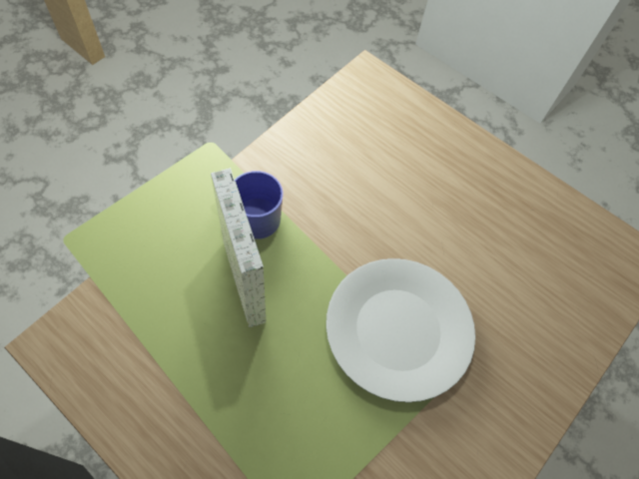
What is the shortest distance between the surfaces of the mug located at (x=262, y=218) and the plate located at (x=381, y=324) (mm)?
162
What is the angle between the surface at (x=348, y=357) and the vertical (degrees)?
69
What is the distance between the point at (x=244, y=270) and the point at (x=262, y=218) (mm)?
225
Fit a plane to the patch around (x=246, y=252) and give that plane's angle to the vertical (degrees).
90
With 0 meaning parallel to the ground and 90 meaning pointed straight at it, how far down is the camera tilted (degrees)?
62
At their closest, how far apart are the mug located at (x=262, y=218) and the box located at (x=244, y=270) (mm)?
7
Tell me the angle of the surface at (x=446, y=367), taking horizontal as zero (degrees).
21
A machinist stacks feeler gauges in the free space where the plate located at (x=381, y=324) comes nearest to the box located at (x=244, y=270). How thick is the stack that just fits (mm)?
104
